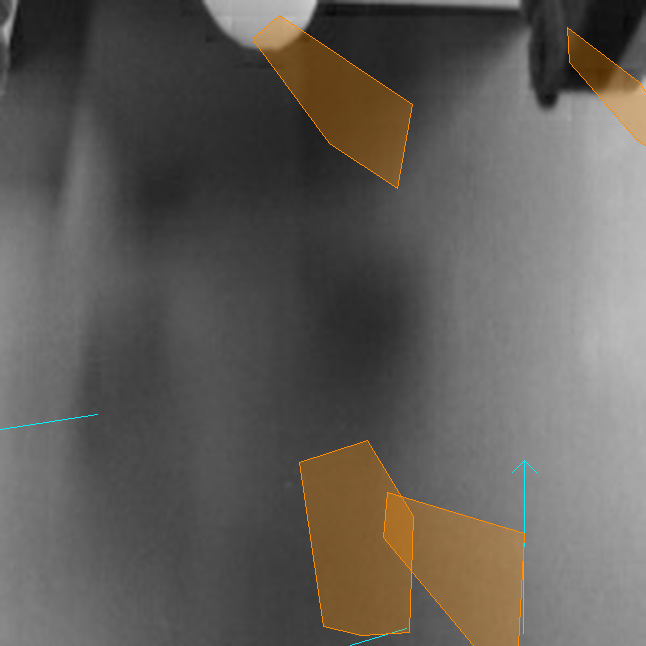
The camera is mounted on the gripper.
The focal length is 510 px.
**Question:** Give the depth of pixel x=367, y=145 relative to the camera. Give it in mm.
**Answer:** 111 millimeters.

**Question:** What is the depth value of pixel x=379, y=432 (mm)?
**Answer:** Roughly 96 millimeters from the viewpoint.

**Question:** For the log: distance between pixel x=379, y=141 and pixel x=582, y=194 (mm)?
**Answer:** Estimated: 42 millimeters.

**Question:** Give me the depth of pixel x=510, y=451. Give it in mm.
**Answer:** Approximately 96 millimeters.

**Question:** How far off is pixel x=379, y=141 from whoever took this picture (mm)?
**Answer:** About 111 millimeters from the camera.

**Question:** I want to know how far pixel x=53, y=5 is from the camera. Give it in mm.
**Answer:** 119 millimeters from the camera.

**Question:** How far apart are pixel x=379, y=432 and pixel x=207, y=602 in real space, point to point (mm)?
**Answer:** 35 millimeters or so.

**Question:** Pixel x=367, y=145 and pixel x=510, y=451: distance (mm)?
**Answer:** They're about 45 millimeters apart.

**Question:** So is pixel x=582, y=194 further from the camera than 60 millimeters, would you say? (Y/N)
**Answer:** Y

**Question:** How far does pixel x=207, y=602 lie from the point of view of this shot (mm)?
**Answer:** Maybe 89 millimeters.

